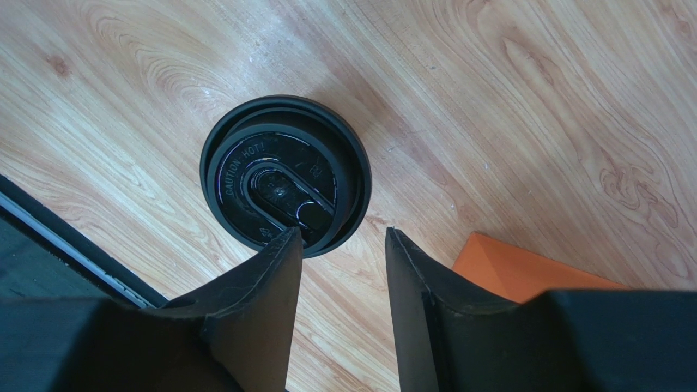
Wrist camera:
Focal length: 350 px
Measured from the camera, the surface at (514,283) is 23.8 cm away.
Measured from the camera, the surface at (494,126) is 25.7 cm away.
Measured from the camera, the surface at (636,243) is 28.7 cm away.
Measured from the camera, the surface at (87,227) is 30.5 cm away.
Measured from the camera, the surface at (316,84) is 25.1 cm away.
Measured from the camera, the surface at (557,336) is 3.3 cm away.
